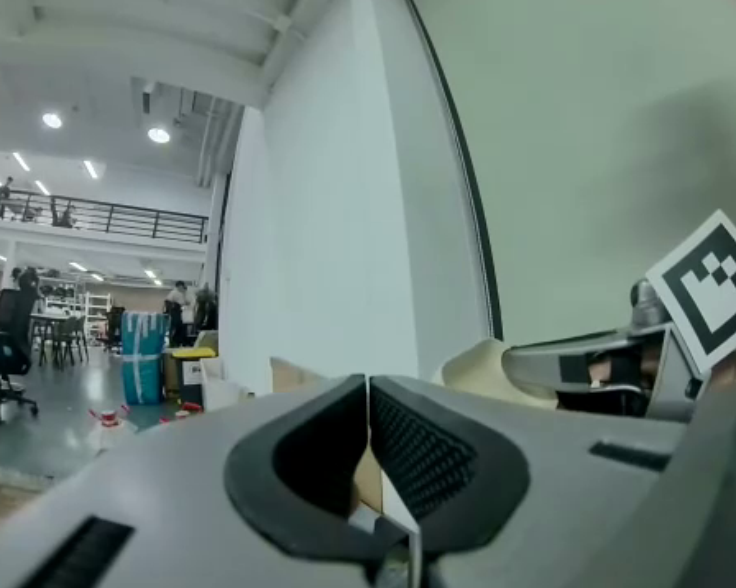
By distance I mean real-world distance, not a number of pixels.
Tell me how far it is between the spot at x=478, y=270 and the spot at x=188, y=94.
641.4 cm.

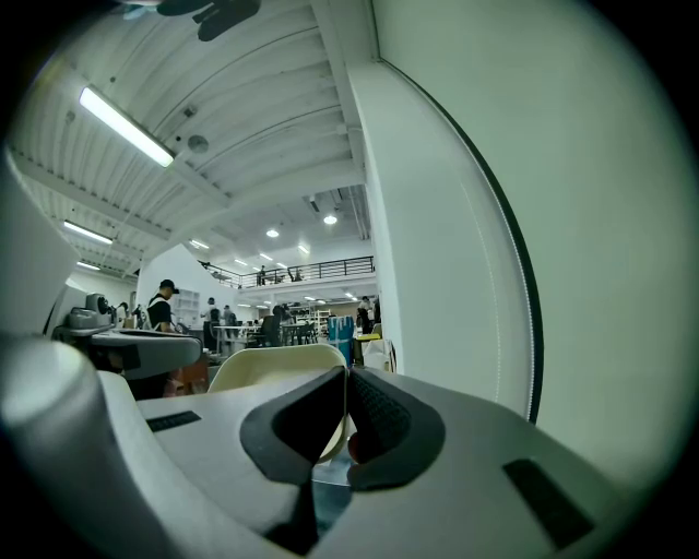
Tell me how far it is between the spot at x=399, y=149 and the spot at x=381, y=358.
149.5 cm.

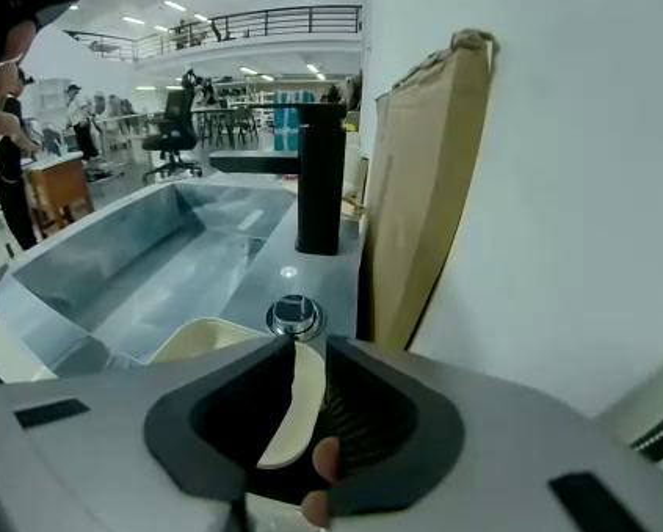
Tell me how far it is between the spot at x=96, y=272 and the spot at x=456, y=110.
55.0 cm.

